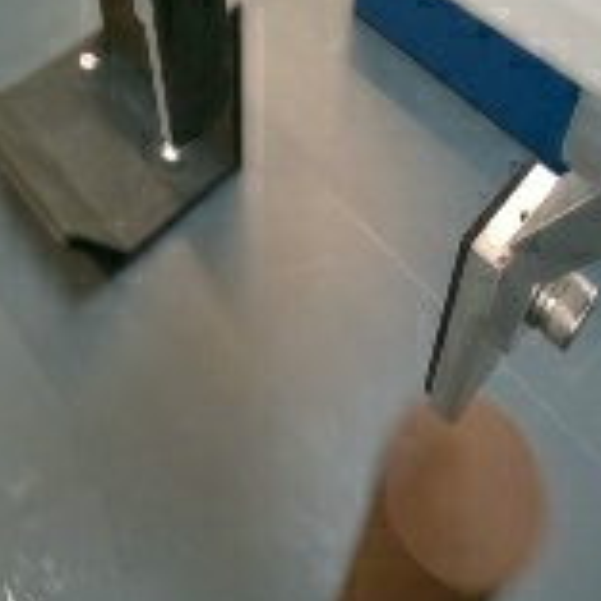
Length of the straight line joining the point at x=304, y=51 and the point at x=411, y=579 (inches)?
11.5 inches
Give the depth of the point at x=411, y=579 relative to the camera. Report lengths in inches.
5.6 inches
Compare the depth of the point at x=254, y=166 and the point at x=430, y=426. Which is farther?
The point at x=254, y=166
Can you tell how far the point at x=101, y=193 is from the camera (inches)?
12.1 inches
